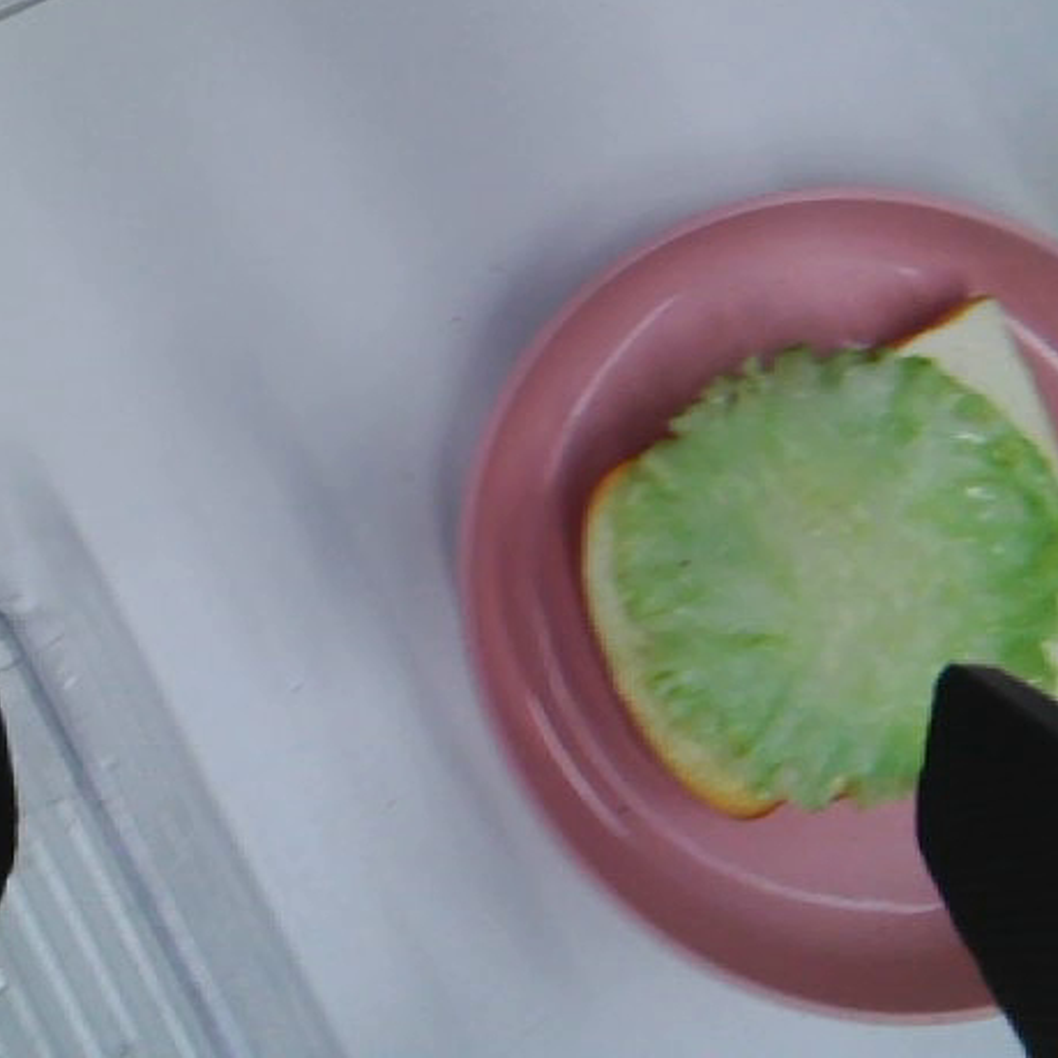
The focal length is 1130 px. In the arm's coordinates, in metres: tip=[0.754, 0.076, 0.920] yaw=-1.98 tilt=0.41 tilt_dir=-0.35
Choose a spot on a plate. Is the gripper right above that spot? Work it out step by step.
Plate: at (817, 907)
Going straight down, the gripper lands at: (468, 610)
Offset right in the picture ≈ 0.093 m
Offset up in the picture ≈ -0.076 m
Picture right, in the arm's axes = (cos(yaw), sin(yaw)) = (cos(-1.98), sin(-1.98)) = (-0.398, -0.917)
Picture up, in the arm's axes = (-sin(yaw), cos(yaw)) = (0.917, -0.398)
Move = offset right × picture right + offset up × picture up = 0.093 × (-0.398, -0.917) + (-0.076) × (0.917, -0.398) = (-0.107, -0.055) m
Goal = tip + move = (0.754, 0.076) + (-0.107, -0.055) = (0.647, 0.021) m
Distance to move = √((-0.107)² + (-0.055)²) = 0.120 m
Lined up (within 0.02 m)? 0.120 ≥ 0.02, so no
